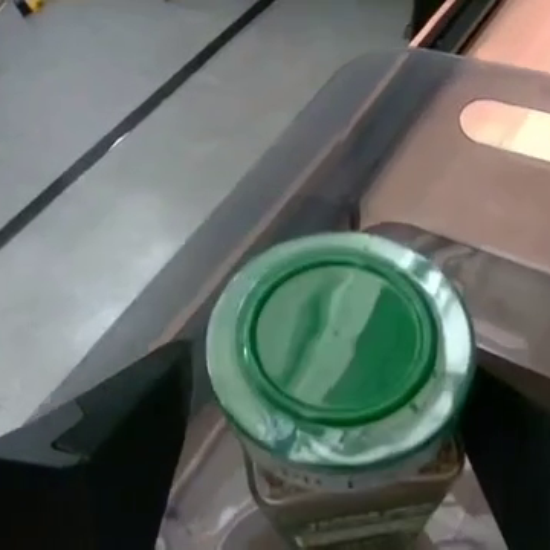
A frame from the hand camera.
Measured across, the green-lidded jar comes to 4.5cm.
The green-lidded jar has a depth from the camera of 8.4cm.
